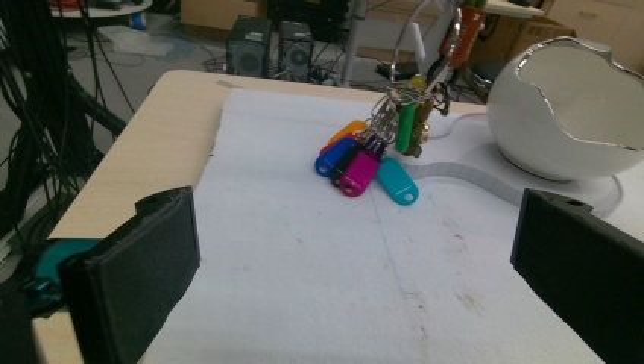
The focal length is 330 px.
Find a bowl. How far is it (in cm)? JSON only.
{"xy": [570, 114], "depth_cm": 34.0}
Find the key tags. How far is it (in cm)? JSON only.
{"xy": [365, 163], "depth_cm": 27.9}
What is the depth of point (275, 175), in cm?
27.0
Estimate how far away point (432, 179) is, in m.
0.300
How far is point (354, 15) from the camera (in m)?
1.747
